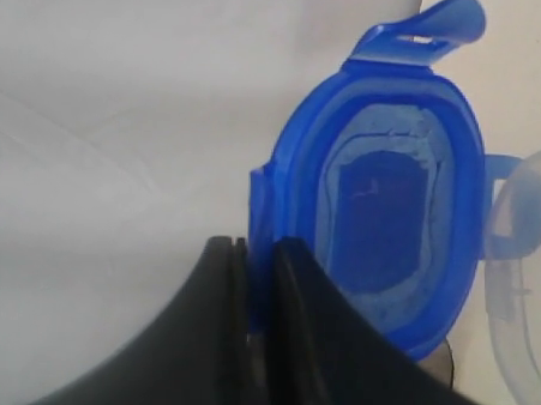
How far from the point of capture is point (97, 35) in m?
0.493

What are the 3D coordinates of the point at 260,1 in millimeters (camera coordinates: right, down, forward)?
(-9, -180, 517)

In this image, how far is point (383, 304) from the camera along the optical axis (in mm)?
166

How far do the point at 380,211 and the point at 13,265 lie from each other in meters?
0.453

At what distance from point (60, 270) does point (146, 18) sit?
23.8 cm

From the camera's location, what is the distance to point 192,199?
0.554m

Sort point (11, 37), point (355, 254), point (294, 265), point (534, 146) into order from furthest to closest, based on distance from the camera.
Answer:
point (11, 37), point (534, 146), point (355, 254), point (294, 265)

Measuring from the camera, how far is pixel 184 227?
559 mm

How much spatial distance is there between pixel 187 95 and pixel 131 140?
6.5cm

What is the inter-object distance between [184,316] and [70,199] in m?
0.471

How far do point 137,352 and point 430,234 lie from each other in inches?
4.47

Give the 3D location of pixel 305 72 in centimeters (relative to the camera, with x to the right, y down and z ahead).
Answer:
(3.3, -12.2, 54.4)

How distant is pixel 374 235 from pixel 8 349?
48.3 cm

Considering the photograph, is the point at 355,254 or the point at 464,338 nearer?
the point at 355,254

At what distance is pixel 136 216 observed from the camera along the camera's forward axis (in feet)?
1.789

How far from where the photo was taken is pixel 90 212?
0.534 m

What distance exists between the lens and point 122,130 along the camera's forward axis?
521 millimetres

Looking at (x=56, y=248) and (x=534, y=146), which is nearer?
(x=534, y=146)

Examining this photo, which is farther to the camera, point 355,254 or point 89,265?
point 89,265

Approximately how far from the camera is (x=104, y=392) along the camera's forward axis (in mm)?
63

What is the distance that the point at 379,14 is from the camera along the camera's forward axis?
545 mm

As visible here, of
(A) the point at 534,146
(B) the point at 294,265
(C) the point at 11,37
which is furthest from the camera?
(C) the point at 11,37

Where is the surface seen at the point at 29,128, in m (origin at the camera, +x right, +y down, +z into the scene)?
(-0.206, -0.063, 0.502)
